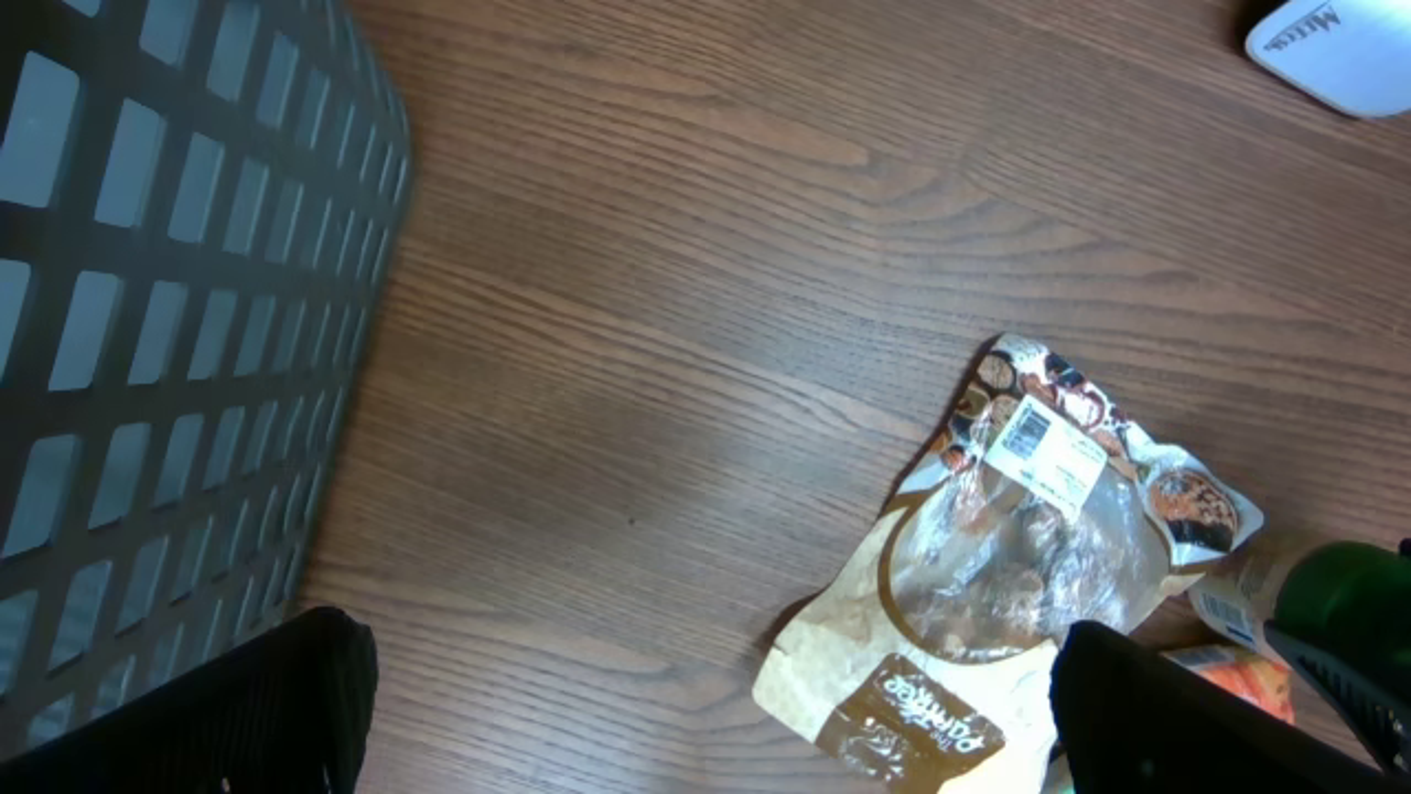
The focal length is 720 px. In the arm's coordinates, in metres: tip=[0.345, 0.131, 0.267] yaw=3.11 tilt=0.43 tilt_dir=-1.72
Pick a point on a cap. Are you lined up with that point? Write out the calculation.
Cap: pixel (1350, 592)
Where the gripper would land: (676, 448)
Gap right in the image ~ 0.283 m
Gap up in the image ~ -0.050 m
Image right, in the arm's axes = (cos(yaw), sin(yaw)) = (cos(3.11), sin(3.11)) = (-1.000, 0.032)
Image up, in the arm's axes = (-sin(yaw), cos(yaw)) = (-0.032, -1.000)
Move = gap right * image right + gap up * image up = 0.283 * (-1.000, 0.032) + (-0.050) * (-0.032, -1.000) = (-0.281, 0.059) m
Goal = tip + move = (0.345, 0.131) + (-0.281, 0.059) = (0.064, 0.190) m
Length of the move = sqrt((-0.281)**2 + 0.059**2) = 0.287 m
Lined up (within 0.02 m)? 0.287 >= 0.02, so no
